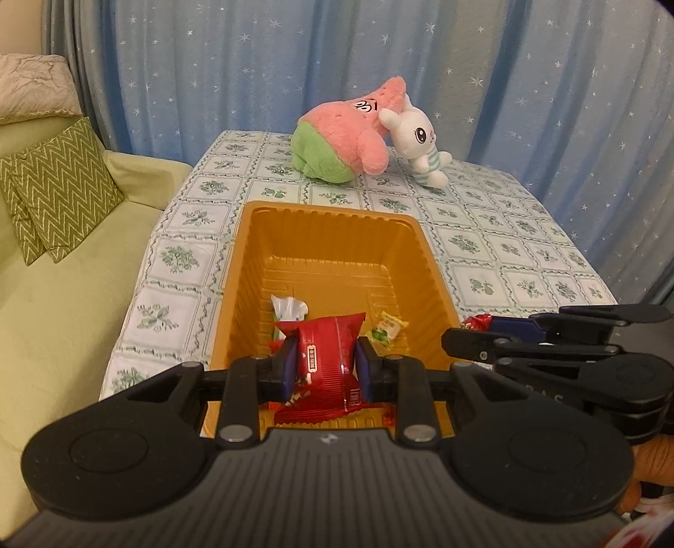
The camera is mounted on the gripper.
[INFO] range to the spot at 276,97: 32.0 in
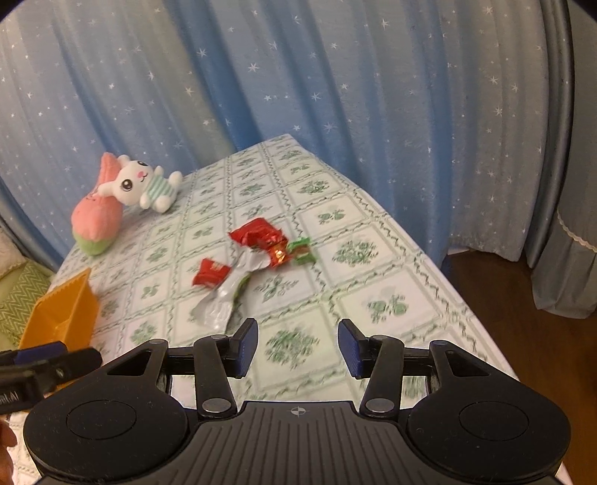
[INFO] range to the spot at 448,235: 43.1 in
